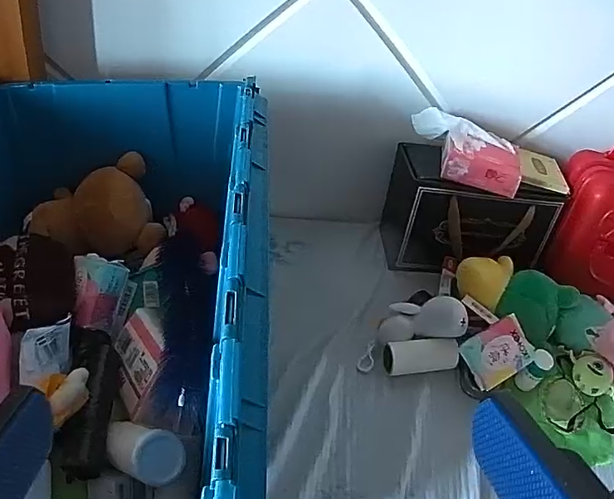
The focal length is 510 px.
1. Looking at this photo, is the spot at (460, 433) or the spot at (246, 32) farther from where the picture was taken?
spot at (246, 32)
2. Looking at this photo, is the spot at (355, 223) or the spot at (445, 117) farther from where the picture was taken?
spot at (355, 223)
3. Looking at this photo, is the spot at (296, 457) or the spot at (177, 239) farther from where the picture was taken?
spot at (177, 239)
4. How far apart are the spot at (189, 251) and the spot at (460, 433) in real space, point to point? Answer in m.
0.422
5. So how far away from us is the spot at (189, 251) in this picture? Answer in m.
0.630
